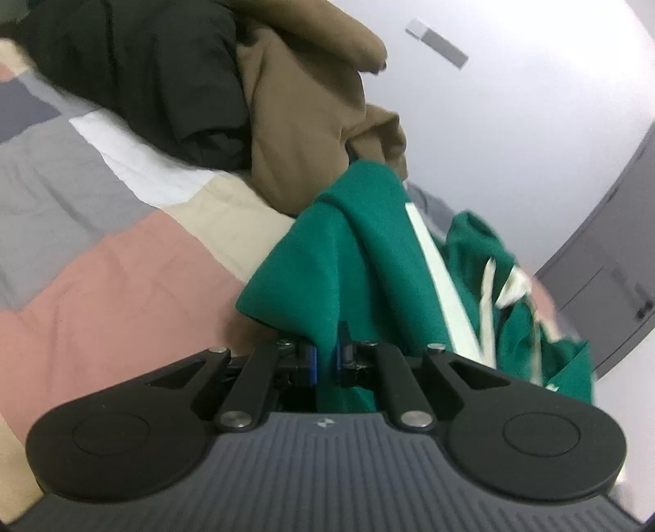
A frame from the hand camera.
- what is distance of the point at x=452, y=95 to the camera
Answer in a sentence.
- The camera is 132.7 cm from the point at x=452, y=95.
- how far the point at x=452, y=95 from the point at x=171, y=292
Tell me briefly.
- Approximately 162.6 cm.
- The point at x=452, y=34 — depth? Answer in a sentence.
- The point at x=452, y=34 sits about 115.2 cm away.
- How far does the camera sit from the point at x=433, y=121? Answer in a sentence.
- It's 141.6 cm away.
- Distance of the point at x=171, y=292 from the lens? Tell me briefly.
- Estimated at 17.6 cm.
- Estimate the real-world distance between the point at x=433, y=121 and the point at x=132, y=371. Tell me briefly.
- 164.4 cm
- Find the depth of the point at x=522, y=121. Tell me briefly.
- Depth: 129.8 cm.
